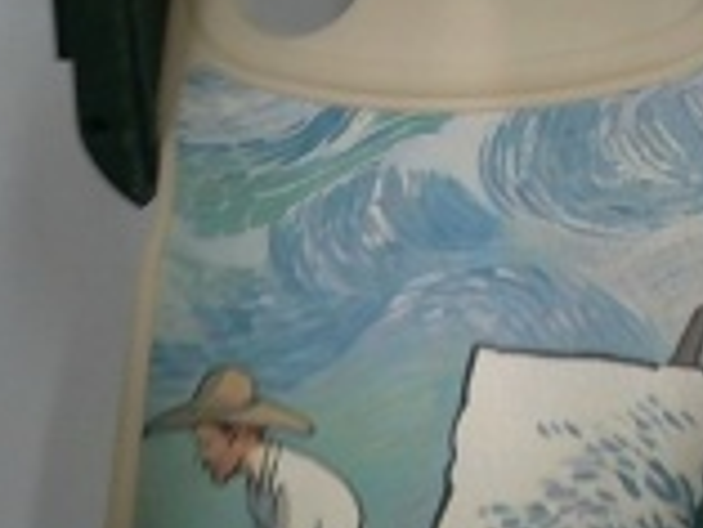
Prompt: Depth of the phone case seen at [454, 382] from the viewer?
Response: 0.118 m

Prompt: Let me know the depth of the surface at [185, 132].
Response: 0.132 m

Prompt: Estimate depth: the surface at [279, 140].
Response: 0.129 m

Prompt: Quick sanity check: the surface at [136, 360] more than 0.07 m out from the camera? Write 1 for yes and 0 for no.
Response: 1

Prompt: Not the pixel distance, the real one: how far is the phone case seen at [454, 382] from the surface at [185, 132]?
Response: 0.050 m

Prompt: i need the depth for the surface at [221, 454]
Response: 0.119 m

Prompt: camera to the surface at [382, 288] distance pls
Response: 0.122 m

